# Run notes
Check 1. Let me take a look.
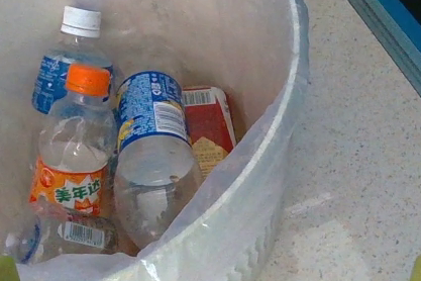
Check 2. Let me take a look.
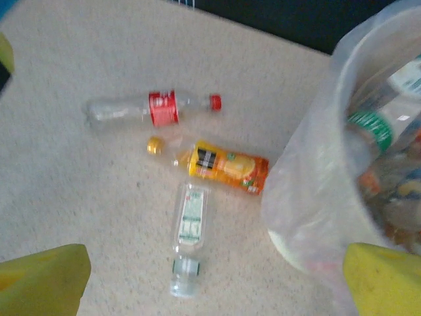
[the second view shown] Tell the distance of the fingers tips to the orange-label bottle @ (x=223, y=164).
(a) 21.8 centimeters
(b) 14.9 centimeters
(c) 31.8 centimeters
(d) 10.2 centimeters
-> (c)
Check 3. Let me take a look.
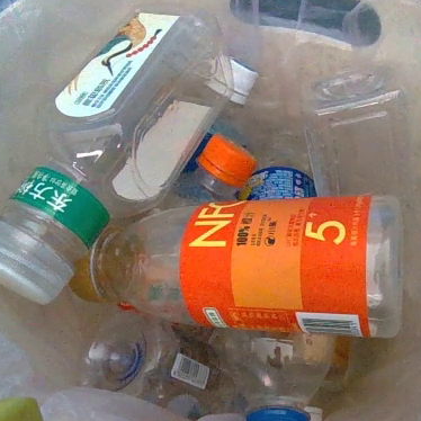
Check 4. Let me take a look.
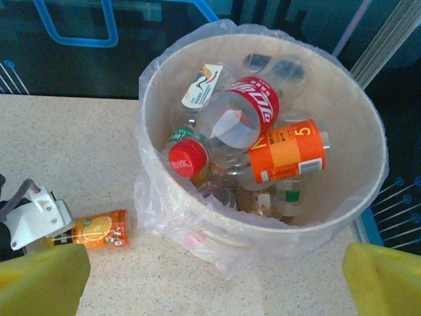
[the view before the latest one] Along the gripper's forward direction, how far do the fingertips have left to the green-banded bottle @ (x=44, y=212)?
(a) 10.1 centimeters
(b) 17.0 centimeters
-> (a)
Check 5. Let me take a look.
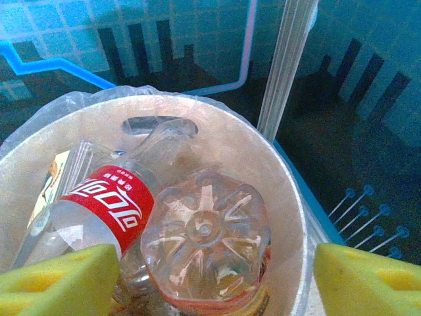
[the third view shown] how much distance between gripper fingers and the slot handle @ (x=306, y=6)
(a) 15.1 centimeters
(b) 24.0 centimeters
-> (b)
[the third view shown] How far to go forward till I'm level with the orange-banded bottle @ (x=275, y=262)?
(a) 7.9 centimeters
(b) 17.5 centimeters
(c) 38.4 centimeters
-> (a)
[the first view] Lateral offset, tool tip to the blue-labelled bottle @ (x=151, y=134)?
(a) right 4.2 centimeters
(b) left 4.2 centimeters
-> (b)
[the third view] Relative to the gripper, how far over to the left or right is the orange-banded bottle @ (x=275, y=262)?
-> Right 0.6 centimeters.
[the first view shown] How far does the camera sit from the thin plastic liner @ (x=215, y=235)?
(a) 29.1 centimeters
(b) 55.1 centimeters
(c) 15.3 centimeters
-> (c)
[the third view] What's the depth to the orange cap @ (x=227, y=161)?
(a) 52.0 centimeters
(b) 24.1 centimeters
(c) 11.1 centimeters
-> (b)
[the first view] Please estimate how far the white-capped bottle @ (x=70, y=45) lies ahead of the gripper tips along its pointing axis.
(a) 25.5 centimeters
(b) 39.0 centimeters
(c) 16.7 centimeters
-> (a)
